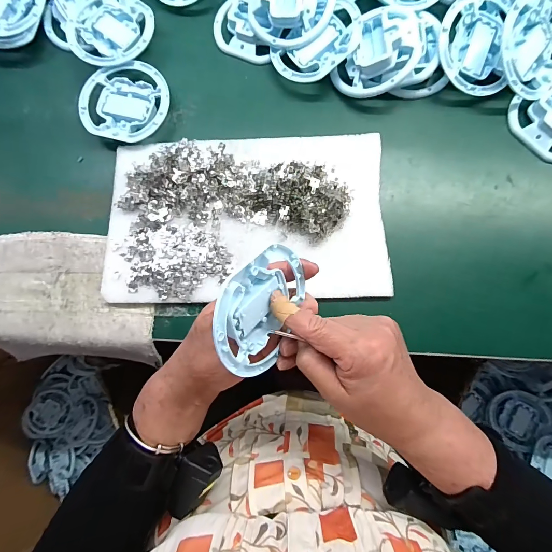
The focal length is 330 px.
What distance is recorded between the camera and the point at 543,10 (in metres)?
0.361

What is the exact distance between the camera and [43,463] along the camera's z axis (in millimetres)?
842

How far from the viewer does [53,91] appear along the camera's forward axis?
42.0 cm

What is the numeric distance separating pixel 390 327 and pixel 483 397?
1.902 ft

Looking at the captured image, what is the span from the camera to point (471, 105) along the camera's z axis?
15.78 inches

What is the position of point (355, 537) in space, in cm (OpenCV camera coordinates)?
(6.3, 20.7, 26.0)

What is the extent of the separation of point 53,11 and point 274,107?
1.039 ft

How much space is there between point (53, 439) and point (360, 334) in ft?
3.149

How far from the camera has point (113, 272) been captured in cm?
35.4

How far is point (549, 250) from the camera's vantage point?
0.356 meters

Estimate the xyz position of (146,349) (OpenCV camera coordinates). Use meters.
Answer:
(-0.144, 0.081, 0.364)

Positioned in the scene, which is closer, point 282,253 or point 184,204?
point 282,253

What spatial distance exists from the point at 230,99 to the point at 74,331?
32.7cm

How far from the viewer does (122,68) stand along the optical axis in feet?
1.297

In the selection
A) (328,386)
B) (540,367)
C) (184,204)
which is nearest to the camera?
(328,386)

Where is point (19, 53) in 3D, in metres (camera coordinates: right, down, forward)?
(-0.330, -0.286, 0.418)

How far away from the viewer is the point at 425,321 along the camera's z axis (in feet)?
1.177

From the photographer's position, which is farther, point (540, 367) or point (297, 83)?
point (540, 367)

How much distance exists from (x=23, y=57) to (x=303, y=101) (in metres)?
0.366

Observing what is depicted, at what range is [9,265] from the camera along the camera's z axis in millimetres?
378

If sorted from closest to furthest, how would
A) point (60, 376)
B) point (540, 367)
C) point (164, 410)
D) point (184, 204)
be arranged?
1. point (164, 410)
2. point (184, 204)
3. point (540, 367)
4. point (60, 376)

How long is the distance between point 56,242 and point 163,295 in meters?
0.146

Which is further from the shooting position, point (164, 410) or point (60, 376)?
point (60, 376)
